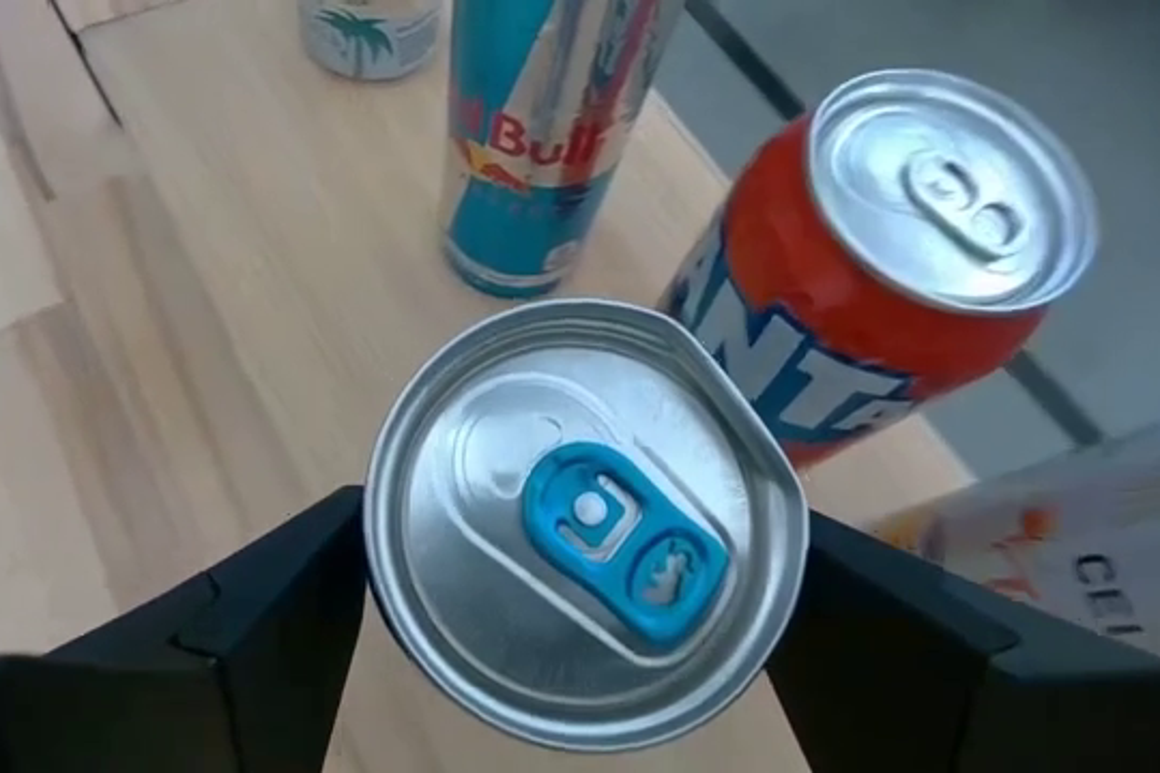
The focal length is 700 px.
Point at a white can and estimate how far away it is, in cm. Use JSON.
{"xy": [370, 39], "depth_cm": 26.4}
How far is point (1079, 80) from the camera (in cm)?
169.2
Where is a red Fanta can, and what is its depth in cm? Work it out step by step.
Pixel: (894, 245)
Endpoints: (782, 132), (987, 373)
Size in the image = sqrt((987 - 782)^2 + (373 - 132)^2) = 316 px
Real size: about 6.0 cm
Depth = focal length * real size / size in the image = 700 * 6.0 / 316 = 13.3 cm
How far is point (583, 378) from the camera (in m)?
0.090
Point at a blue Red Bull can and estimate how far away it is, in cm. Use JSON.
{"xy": [555, 56], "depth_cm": 15.4}
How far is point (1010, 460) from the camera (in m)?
1.271
